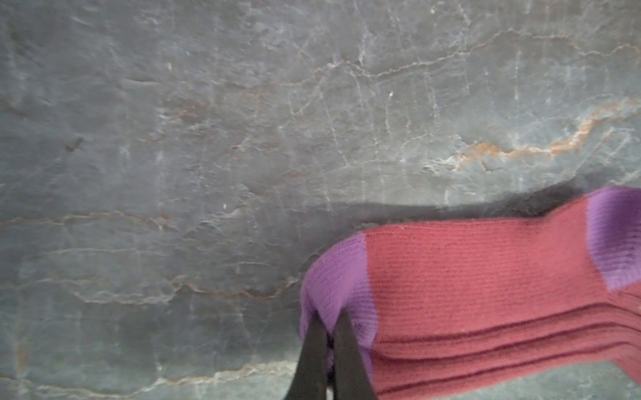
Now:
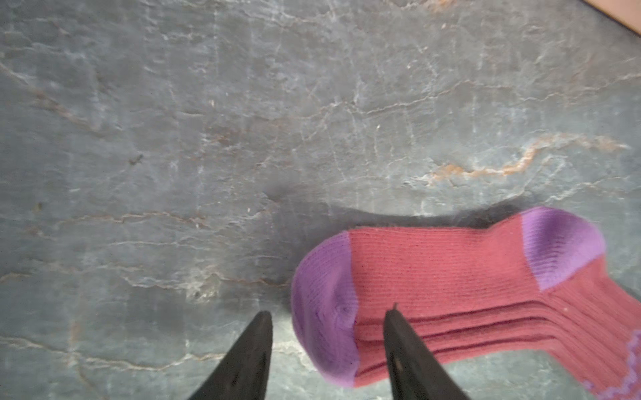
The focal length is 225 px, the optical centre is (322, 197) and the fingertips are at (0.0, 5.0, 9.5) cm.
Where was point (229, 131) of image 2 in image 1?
[194, 104]
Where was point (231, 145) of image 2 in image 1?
[197, 122]
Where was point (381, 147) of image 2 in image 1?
[394, 121]
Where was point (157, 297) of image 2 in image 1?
[117, 314]
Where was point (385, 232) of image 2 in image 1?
[413, 230]
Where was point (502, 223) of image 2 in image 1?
[562, 210]
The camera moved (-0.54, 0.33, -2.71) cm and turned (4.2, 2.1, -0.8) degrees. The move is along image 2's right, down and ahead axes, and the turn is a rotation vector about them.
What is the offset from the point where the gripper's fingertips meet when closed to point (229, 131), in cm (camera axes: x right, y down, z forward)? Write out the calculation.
Match in image 1: (194, 104)
Lens distortion: small
Without the rotation = (194, 104) rotated by (-4.2, -2.1, 0.8) degrees = (188, 119)
Disparity in x = 188 - 229 = -41 px
Pixels from centre = 188 - 322 = -134 px
Depth = (focal length * move right - pixels from centre * move ahead) / disparity = (225 * (-0.54) - (-134) * (-2.71)) / (-41) = (-121.5 - 363.14) / (-41) = -484.64 / (-41) = 11.8 cm
Right of the camera ~ -4.9 cm
Down from the camera ~ -3.2 cm
Offset = (right, down, depth) - fingertips = (-4.9, -3.2, 11.8) - (0.0, 5.0, 9.5) = (-4.9, -8.2, 2.3) cm
Between the fingers? no
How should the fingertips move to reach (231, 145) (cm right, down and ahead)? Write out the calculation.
Match in image 1: (197, 122)
Lens distortion: small
Without the rotation = (197, 122) rotated by (-4.2, -2.1, 0.8) degrees = (190, 137)
Disparity in x = 190 - 231 = -41 px
Pixels from centre = 190 - 322 = -132 px
Depth = (focal length * move right - pixels from centre * move ahead) / disparity = (225 * (-0.54) - (-132) * (-2.71)) / (-41) = (-121.5 - 357.72) / (-41) = -479.22 / (-41) = 11.7 cm
Right of the camera ~ -4.8 cm
Down from the camera ~ -2.5 cm
Offset = (right, down, depth) - fingertips = (-4.8, -2.5, 11.7) - (0.0, 5.0, 9.5) = (-4.8, -7.5, 2.2) cm
Between the fingers? no
